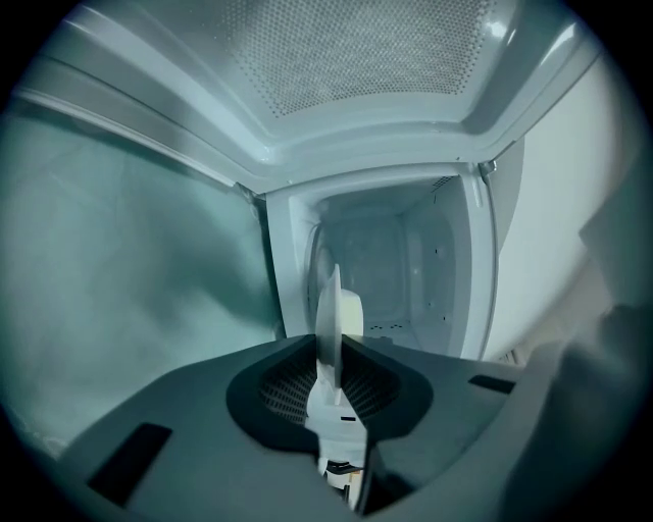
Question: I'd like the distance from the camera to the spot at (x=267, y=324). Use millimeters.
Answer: 171 mm.

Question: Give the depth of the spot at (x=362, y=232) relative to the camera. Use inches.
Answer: 15.0 in.

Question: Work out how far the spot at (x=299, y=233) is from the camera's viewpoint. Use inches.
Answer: 6.8 in.

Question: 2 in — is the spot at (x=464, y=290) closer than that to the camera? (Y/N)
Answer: N.

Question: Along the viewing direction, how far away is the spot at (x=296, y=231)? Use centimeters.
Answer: 16.7 cm.

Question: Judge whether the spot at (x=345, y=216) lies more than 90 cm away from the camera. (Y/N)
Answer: N.

